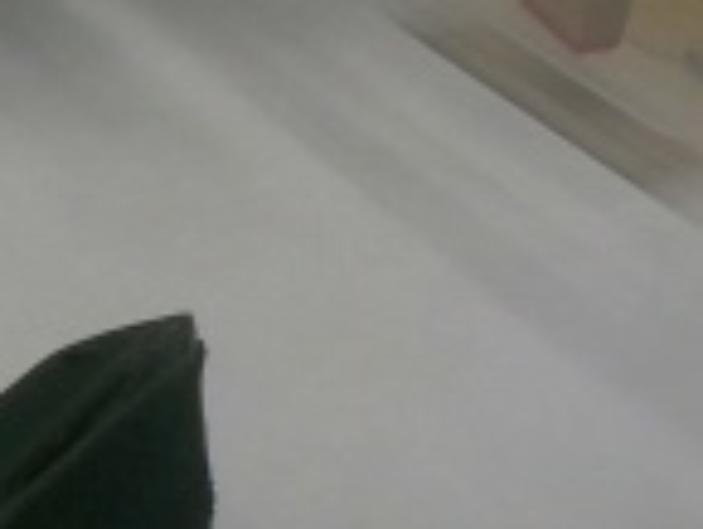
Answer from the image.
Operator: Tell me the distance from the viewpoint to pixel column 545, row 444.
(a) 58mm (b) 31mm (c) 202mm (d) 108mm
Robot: (c) 202mm
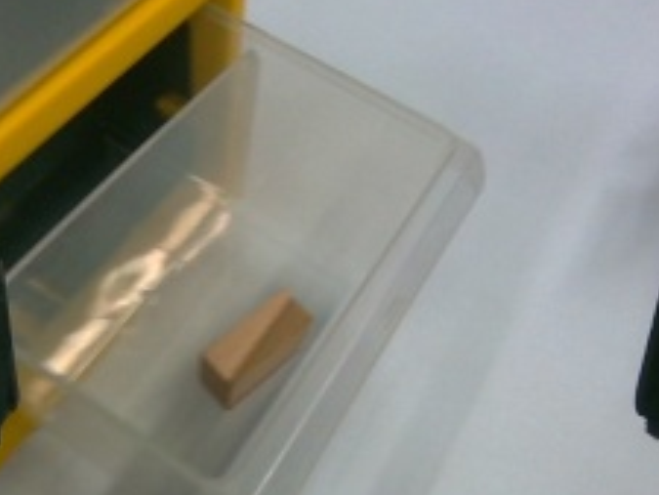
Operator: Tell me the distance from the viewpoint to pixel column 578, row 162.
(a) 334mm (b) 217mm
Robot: (a) 334mm
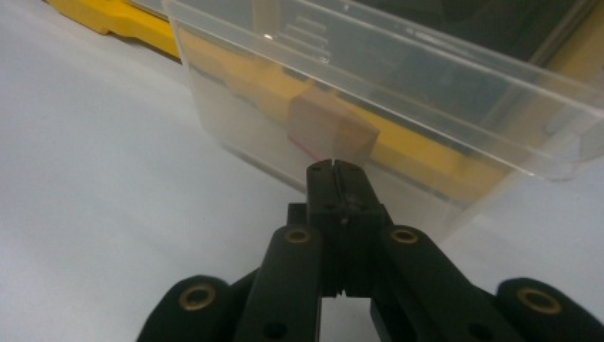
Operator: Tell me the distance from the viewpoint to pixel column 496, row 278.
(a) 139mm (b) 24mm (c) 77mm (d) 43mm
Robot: (a) 139mm
